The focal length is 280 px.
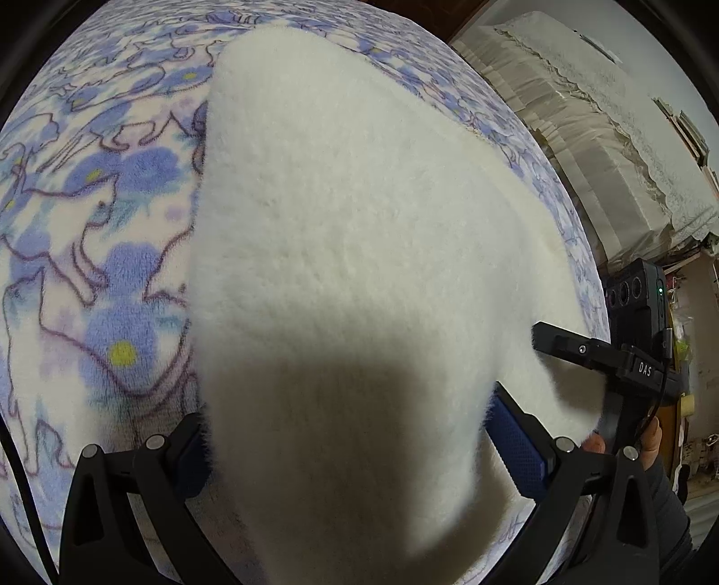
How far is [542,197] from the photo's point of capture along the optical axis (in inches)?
13.83

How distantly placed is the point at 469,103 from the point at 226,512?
1.943ft

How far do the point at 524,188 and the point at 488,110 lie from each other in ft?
1.16

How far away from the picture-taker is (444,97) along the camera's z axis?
32.5 cm

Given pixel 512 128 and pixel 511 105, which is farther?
pixel 511 105

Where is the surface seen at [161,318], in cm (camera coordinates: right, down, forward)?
(-8.7, 0.6, 9.9)

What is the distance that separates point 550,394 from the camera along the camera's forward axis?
0.15m

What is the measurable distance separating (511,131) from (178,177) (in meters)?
0.57

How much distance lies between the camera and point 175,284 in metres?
0.11

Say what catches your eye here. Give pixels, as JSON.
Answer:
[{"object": "white fluffy folded fleece garment", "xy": [360, 252]}]

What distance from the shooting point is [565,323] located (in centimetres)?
18.7

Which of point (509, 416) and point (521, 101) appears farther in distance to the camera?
point (521, 101)

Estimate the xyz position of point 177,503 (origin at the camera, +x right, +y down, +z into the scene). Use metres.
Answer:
(-0.041, 0.045, 0.040)

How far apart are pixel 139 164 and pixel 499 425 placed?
0.23 m

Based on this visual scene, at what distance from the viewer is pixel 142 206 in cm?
10.6

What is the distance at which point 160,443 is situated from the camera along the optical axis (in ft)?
0.20

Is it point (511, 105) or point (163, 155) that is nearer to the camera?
point (163, 155)

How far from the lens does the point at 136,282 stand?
9.7 cm
